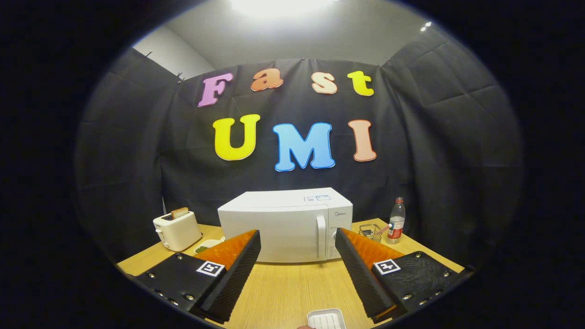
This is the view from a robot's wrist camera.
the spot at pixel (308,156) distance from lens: 873 millimetres
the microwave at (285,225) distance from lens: 394 millimetres
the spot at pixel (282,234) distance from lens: 396 millimetres
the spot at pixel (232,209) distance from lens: 408 millimetres
